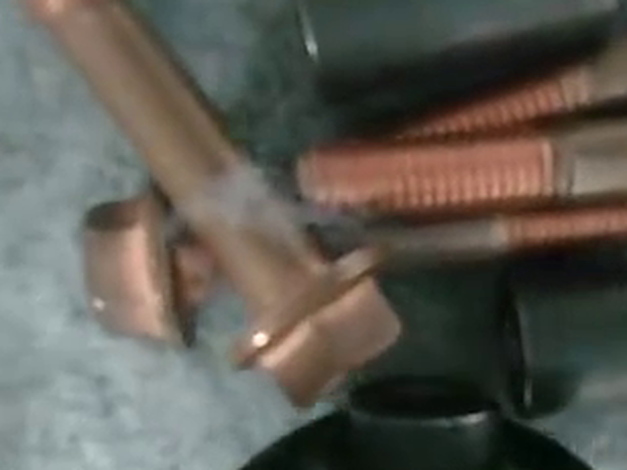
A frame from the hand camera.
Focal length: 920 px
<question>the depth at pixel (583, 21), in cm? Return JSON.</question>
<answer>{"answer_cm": 9.0}</answer>
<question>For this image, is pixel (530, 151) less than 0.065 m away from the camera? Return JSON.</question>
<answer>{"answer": false}</answer>
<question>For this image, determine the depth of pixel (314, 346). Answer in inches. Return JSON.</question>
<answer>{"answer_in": 3.3}</answer>
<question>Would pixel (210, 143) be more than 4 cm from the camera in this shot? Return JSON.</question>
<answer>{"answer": true}</answer>
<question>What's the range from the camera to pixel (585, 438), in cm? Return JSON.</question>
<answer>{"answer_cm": 10.7}</answer>
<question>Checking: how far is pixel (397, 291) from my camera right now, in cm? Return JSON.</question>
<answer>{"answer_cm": 10.6}</answer>
